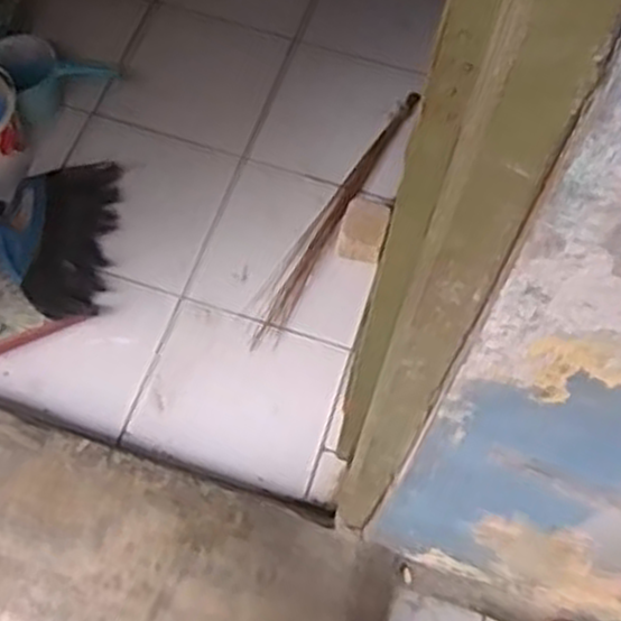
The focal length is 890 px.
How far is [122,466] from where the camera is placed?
1392 millimetres

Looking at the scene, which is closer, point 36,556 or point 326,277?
point 36,556

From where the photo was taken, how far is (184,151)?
180.2 cm

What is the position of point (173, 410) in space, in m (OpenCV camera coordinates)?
(-0.241, 0.174, 1.575)

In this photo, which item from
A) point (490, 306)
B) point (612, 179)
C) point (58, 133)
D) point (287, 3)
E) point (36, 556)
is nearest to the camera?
point (612, 179)

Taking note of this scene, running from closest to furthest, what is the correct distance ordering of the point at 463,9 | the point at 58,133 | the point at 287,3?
the point at 463,9, the point at 58,133, the point at 287,3

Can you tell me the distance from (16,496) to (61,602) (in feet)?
0.56

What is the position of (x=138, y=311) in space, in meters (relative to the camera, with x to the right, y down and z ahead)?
(-0.314, 0.000, 1.622)

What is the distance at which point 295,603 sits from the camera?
4.313ft

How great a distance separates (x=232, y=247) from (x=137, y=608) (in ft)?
2.22

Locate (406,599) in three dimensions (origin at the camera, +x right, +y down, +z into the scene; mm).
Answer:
(147, 441, 1412)

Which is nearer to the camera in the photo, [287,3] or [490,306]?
[490,306]

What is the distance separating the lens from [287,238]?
5.558 feet

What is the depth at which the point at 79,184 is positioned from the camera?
1.70m

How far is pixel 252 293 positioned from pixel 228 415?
0.750 feet

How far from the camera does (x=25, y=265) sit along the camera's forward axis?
5.233 feet

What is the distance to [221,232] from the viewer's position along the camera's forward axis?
1.71 metres

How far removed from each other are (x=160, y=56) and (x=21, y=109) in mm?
358

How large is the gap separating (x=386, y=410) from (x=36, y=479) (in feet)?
2.31

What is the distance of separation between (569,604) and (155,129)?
1169 mm

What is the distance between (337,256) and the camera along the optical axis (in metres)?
1.64

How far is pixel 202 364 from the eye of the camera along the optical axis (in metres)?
1.60

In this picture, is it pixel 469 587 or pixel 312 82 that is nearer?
pixel 469 587
